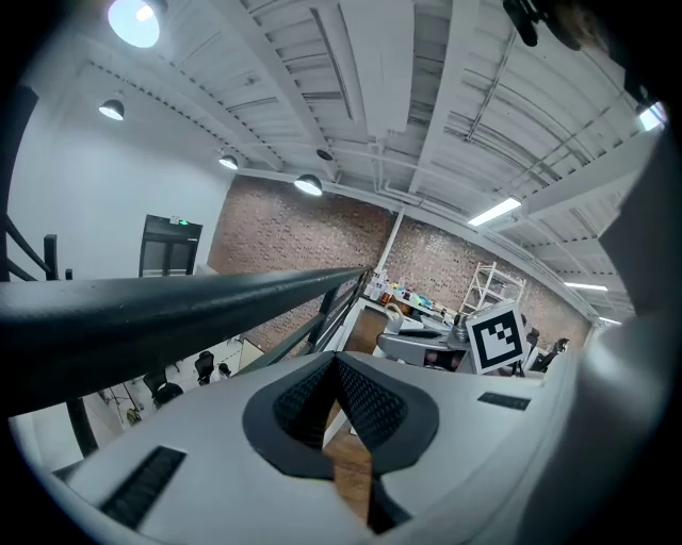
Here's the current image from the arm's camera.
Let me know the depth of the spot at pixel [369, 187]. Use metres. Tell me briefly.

It's about 3.75 meters away.

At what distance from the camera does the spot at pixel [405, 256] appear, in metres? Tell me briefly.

Close to 3.44 meters.

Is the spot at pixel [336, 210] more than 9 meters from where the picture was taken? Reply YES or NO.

NO

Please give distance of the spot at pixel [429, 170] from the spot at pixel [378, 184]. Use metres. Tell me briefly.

I'd say 1.45 meters.

